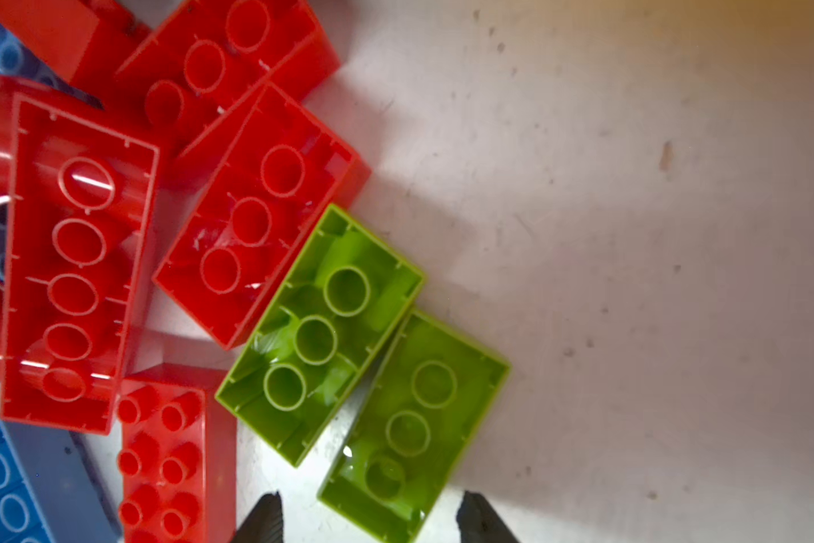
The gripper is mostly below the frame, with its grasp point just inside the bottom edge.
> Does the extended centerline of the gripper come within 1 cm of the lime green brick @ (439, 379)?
no
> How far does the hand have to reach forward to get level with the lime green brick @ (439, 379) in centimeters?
3
